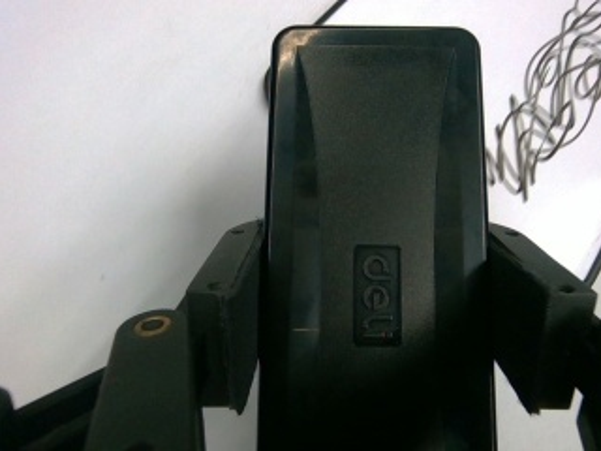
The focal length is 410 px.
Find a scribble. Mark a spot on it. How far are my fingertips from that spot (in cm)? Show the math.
Where the fingertips would meet: pixel (369, 252), depth ≈ 11.4 cm
Scribble: pixel (568, 70), depth ≈ 19.6 cm
Forward = object depth - fingertip depth = 19.6 - 11.4 = 8.2 cm
Right of the fingertips ≈ 10.4 cm
Down from the fingertips ≈ -8.3 cm
Total distance = sqrt(forward^2 + right^2 + down^2) = sqrt(8.2^2 + 10.4^2 + (-8.3)^2) = 15.6 cm
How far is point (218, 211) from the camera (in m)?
0.164
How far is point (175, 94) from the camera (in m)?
0.179
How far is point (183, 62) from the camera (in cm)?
18.4
